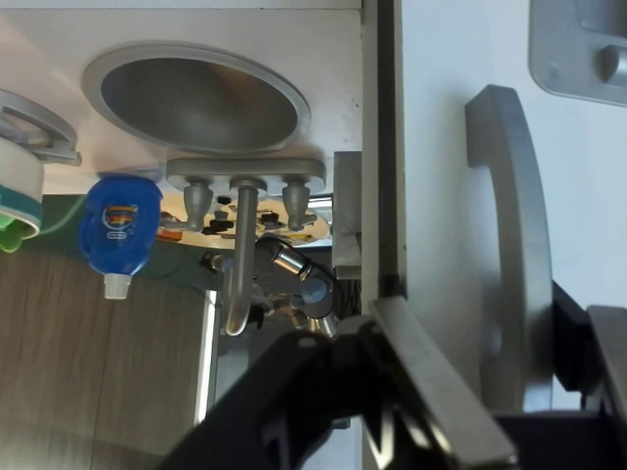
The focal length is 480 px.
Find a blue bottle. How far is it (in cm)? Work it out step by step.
Position in the image: (118, 229)
Opposite edges: (79, 229), (152, 244)
Size in the image = √((152 - 79)² + (244 - 229)²) = 75 px
Physical size ≈ 7.4 cm
Depth = focal length · physical size / size in the image = 480 · 7.4 / 75 = 47.4 cm
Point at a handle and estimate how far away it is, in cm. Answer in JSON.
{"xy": [516, 373], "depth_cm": 13.8}
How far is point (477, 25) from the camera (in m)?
0.183
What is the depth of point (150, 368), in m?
2.936
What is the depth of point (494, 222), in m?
0.166
